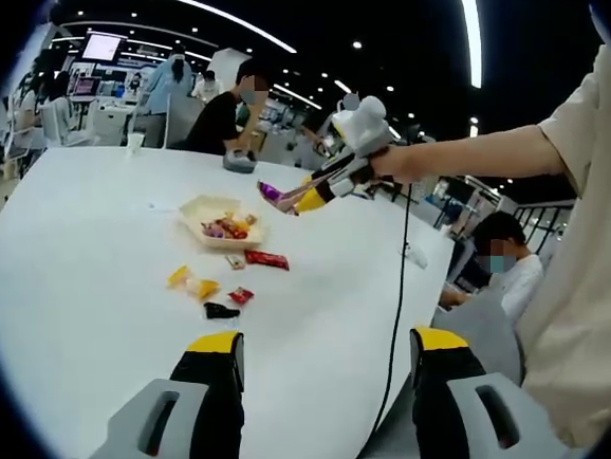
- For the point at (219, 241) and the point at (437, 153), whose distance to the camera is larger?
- It's the point at (219, 241).
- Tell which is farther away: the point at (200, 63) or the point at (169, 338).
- The farther one is the point at (200, 63).
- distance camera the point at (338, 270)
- About 53 centimeters.
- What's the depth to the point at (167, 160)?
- I'd estimate 75 centimeters.
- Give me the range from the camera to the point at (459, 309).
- Around 41 centimeters.
